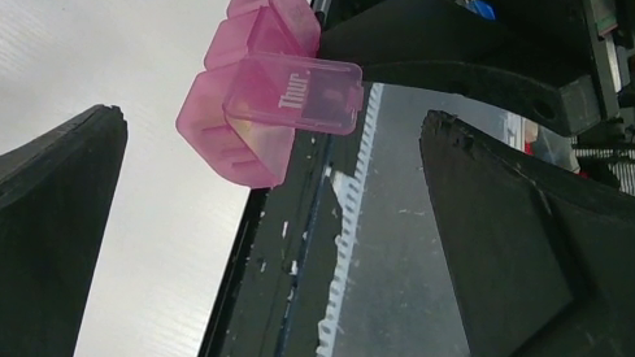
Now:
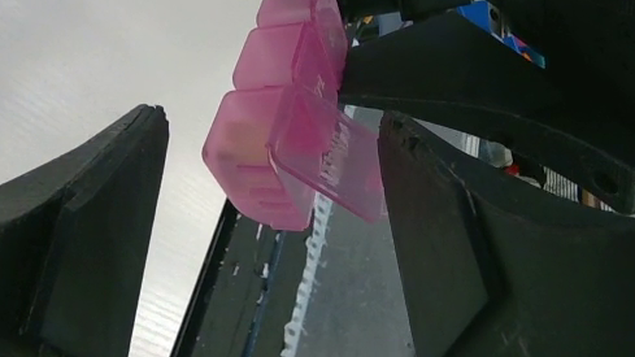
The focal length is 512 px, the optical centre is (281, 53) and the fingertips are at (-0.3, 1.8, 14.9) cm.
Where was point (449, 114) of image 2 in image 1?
[408, 73]
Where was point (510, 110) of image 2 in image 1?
[456, 59]
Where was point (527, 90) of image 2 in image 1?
[473, 39]
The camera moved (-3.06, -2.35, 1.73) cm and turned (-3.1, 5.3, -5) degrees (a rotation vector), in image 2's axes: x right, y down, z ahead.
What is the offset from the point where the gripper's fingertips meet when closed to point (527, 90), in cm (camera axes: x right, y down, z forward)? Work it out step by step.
In image 1: (473, 39)
Lens distortion: small
Without the rotation = (473, 39) rotated by (3.1, -5.3, 5) degrees = (423, 26)
Parallax in x = 423 - 527 = -104 px
Pixels from centre = 423 - 281 = 142 px
Depth = (focal length * move right - pixels from centre * move ahead) / parallax = (512 * (-3.06) - 142 * 1.73) / (-104) = (-1566.72 - 245.66) / (-104) = -1812.38 / (-104) = 17.4 cm
Right of the camera = (x - centre x) * depth / focal length = (527 - 281) * 17.4 / 512 = 8.4 cm
Down from the camera = (y - centre y) * depth / focal length = (90 - 53) * 17.4 / 512 = 1.3 cm
From the fingertips = (right, down, depth) - fingertips = (8.4, 1.3, 17.4) - (-0.3, 1.8, 14.9) = (8.7, -0.5, 2.5) cm
If I closed now, would that point be between the fingertips? no
